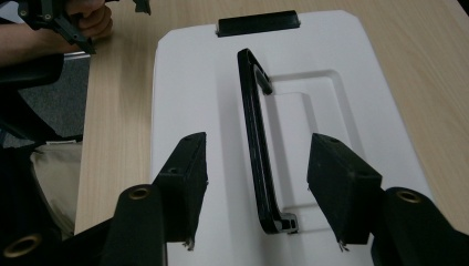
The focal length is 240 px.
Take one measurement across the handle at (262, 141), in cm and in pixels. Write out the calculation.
True size ≈ 11.0 cm
Opposite edges: (245, 49), (280, 232)
Size in pixels = √((280 − 245)² + (232 − 49)²) = 186 px
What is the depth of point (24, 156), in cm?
40.6
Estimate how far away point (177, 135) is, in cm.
16.7
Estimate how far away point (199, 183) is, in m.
0.09
